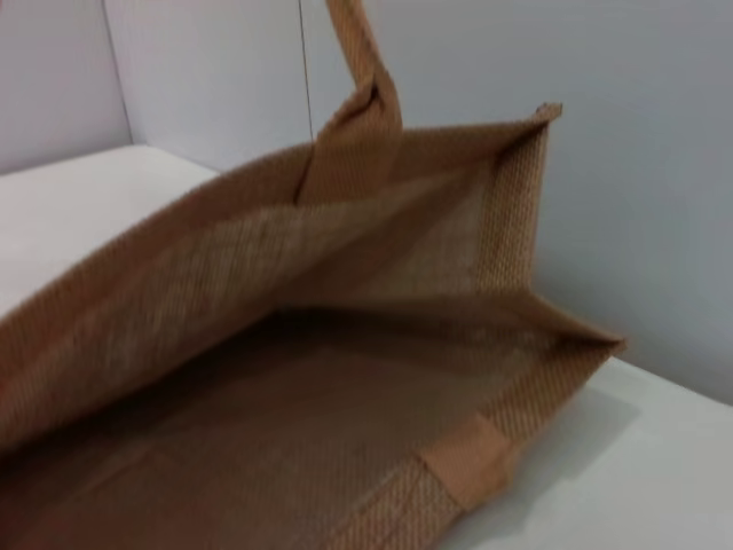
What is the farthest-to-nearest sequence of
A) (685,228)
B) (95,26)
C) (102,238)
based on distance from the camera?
(95,26)
(102,238)
(685,228)

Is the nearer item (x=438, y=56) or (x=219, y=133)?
(x=438, y=56)

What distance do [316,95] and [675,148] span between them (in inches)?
12.03

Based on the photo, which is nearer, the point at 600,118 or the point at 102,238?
the point at 600,118

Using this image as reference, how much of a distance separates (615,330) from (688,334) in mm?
45

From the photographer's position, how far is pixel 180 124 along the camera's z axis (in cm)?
77.3

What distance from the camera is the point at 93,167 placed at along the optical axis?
77.4 centimetres

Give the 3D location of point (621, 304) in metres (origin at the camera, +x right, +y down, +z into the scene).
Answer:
(0.143, 0.016, 0.403)

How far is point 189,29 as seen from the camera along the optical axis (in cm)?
68.7

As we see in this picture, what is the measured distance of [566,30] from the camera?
0.371 m

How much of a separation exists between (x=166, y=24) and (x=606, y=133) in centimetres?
51.7

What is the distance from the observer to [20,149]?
0.818 m

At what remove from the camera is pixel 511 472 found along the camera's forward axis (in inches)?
12.24

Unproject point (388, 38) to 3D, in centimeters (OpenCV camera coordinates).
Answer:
(1.0, -16.4, 47.9)

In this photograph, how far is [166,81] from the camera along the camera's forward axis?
30.04 inches

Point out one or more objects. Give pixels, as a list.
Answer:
- open bag (344,425)

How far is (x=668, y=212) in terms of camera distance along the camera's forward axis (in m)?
0.362

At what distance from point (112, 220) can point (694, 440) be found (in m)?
0.498
